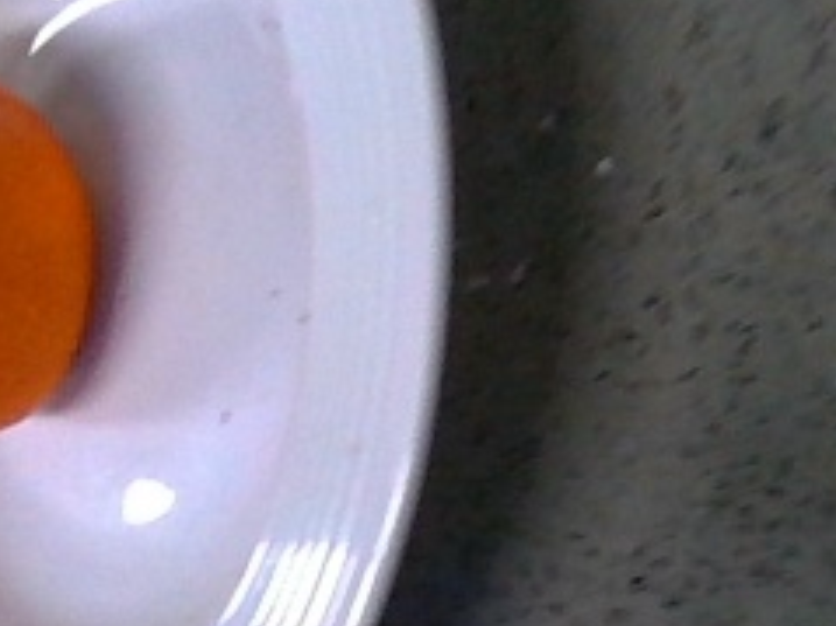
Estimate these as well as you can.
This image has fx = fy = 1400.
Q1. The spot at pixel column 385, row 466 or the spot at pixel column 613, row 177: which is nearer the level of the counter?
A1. the spot at pixel column 613, row 177

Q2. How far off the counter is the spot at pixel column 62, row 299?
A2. approximately 0.023m

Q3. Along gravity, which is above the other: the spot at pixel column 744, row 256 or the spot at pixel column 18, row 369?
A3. the spot at pixel column 18, row 369

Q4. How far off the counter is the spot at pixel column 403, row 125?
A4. approximately 0.034m

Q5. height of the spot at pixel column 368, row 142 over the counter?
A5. approximately 0.033m

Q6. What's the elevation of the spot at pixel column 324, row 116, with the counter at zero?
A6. approximately 0.033m

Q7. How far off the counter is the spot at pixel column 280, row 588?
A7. approximately 0.035m

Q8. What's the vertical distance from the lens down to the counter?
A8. approximately 0.167m

